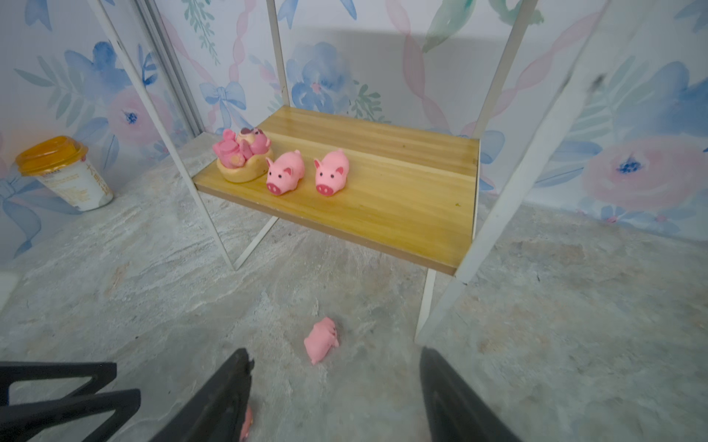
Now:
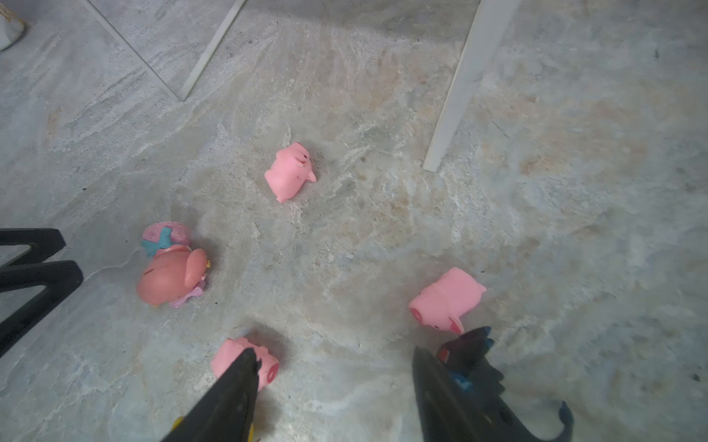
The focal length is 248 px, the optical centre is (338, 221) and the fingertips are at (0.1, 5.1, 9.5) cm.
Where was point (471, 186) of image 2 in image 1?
[448, 360]
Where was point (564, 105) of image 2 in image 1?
[495, 305]
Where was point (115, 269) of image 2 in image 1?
[153, 422]
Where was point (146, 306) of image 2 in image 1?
out of view
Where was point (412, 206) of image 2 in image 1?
[410, 373]
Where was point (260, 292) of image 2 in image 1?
out of view
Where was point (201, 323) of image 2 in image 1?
out of view
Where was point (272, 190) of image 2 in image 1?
[308, 354]
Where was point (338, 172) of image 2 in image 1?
[354, 340]
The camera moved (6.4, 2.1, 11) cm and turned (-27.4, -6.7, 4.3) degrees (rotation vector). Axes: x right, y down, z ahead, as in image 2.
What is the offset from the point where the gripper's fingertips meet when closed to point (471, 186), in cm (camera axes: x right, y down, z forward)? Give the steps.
In image 1: (448, 360)
Lens distortion: small, but non-square pixels can throw off triangulation
Depth ≈ 20.7 cm
Right of the camera ≈ 11.1 cm
Down from the camera ≈ -2.7 cm
Offset = (right, down, depth) - fingertips = (11.1, -2.7, 20.7) - (0.1, 5.1, 9.5) = (11.0, -7.8, 11.2) cm
Is that point where the fingertips would close? no
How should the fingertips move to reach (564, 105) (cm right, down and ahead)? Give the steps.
In image 1: (495, 305)
Lens distortion: small, but non-square pixels can throw off triangulation
Depth ≈ 21.4 cm
Right of the camera ≈ 19.6 cm
Down from the camera ≈ -9.3 cm
Offset = (right, down, depth) - fingertips = (19.6, -9.3, 21.4) - (0.1, 5.1, 9.5) = (19.5, -14.4, 11.9) cm
Is that point where the fingertips would close? no
